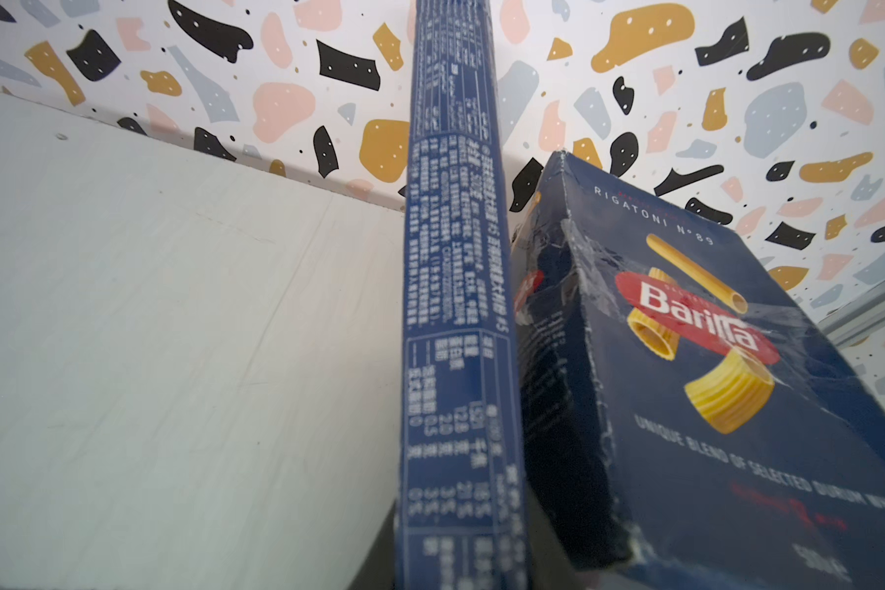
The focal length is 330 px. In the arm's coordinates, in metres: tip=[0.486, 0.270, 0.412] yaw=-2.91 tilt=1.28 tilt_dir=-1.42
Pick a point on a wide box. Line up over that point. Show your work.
Wide box: pixel (742, 409)
Going straight down, the gripper lands at: (431, 523)
Offset right in the image: about 0.099 m
Offset up in the image: about 0.024 m
Image right, in the arm's axes = (cos(yaw), sin(yaw)) = (cos(-2.91), sin(-2.91)) = (-0.973, -0.230)
Image up, in the arm's axes = (-sin(yaw), cos(yaw)) = (0.230, -0.973)
Move = offset right * image right + offset up * image up = 0.099 * (-0.973, -0.230) + 0.024 * (0.230, -0.973) = (-0.091, -0.046) m
New position = tip + move = (0.486, 0.270) + (-0.091, -0.046) = (0.395, 0.224) m
Distance to move = sqrt((-0.091)^2 + (-0.046)^2) = 0.102 m
Lined up before the move (within 0.02 m)? 0.102 >= 0.02, so no
